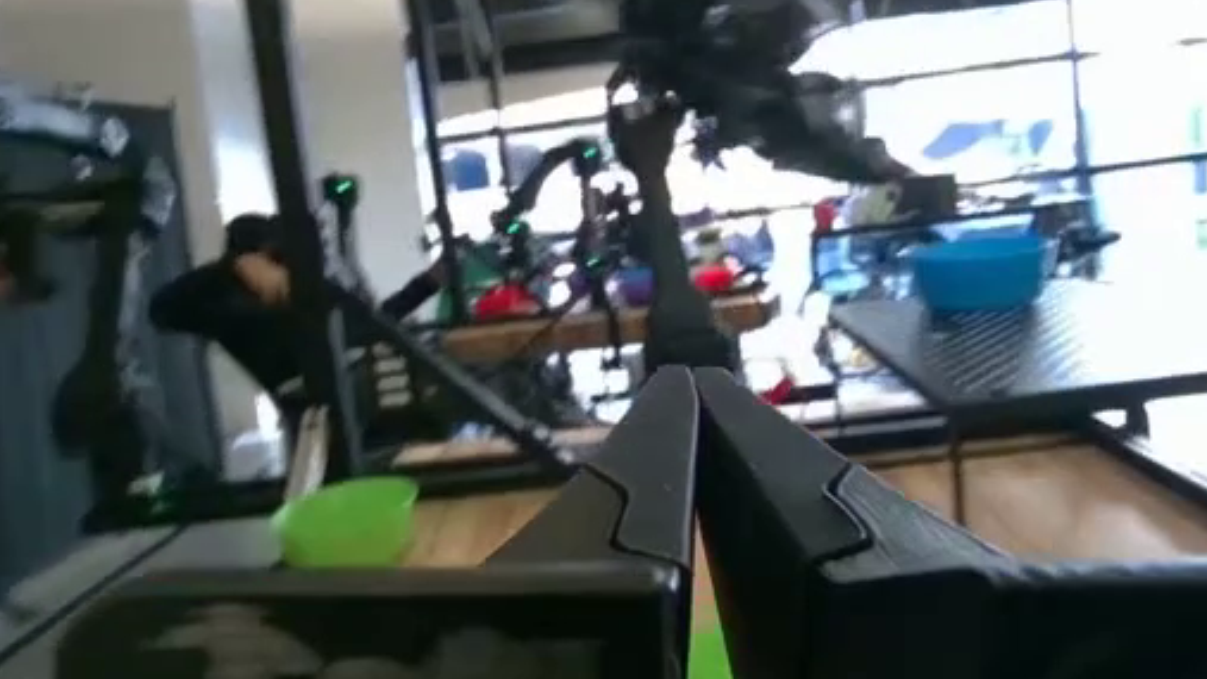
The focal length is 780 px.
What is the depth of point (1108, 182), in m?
4.02
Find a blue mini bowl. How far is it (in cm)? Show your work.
Position in the image: (974, 272)
Opposite edges: (915, 280), (1043, 269)
Apparent size = √((1043 - 915)² + (280 - 269)²) = 128 px
Actual size ≈ 9.8 cm
Distance = focal length · actual size / apparent size = 780 · 9.8 / 128 = 59.7 cm
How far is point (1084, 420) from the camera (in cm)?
72.0
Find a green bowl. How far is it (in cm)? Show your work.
Position in the image: (344, 530)
Opposite edges: (272, 521), (410, 521)
Apparent size = 410 - 272 = 138 px
Actual size ≈ 11.8 cm
Distance = focal length · actual size / apparent size = 780 · 11.8 / 138 = 66.7 cm
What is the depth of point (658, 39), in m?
0.56
